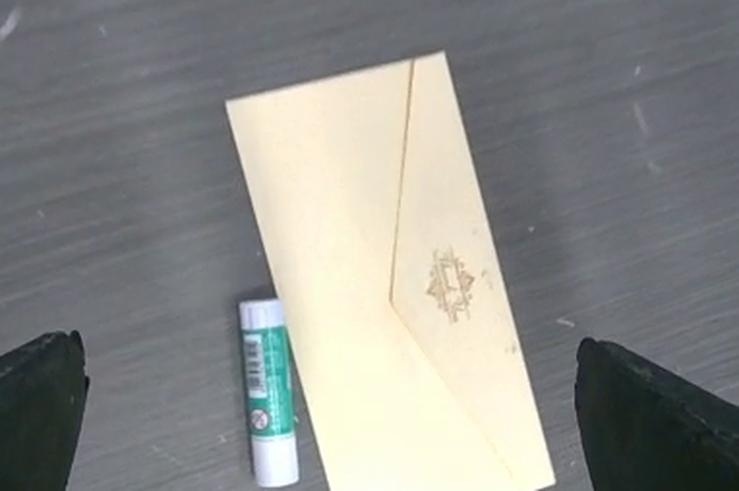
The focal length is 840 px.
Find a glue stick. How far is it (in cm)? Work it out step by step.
Location: (266, 346)
Opposite edges: (261, 300), (277, 485)
Size in the image = sqrt((277 - 261)^2 + (485 - 300)^2) = 186 px
Physical size ≈ 8.2 cm
Depth = focal length * physical size / size in the image = 840 * 8.2 / 186 = 37.0 cm
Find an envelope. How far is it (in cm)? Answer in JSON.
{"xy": [351, 142], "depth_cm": 39.6}
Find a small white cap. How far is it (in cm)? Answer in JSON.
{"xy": [271, 447], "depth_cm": 36.7}
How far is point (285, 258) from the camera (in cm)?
38.7
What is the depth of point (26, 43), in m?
0.363
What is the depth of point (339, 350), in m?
0.392
